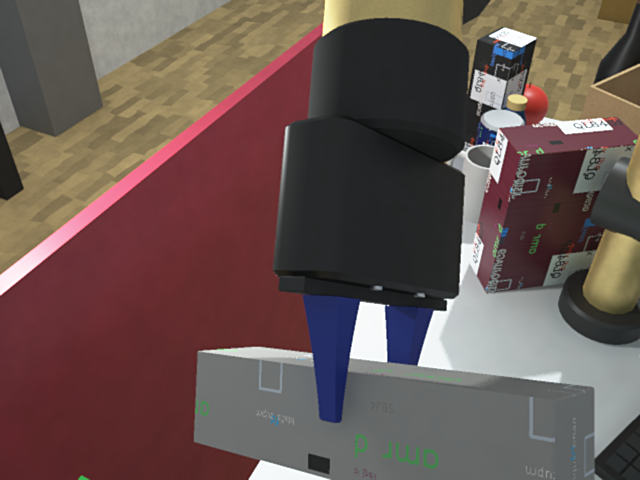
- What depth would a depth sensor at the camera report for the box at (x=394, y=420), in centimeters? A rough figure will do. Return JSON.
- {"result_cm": 25}
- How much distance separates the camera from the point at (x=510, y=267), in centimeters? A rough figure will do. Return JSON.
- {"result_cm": 85}
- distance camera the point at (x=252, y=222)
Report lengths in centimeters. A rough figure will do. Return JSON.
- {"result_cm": 101}
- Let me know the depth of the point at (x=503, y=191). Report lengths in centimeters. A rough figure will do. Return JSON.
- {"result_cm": 78}
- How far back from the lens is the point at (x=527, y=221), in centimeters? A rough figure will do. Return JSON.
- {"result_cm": 80}
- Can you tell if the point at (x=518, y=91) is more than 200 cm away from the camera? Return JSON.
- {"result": false}
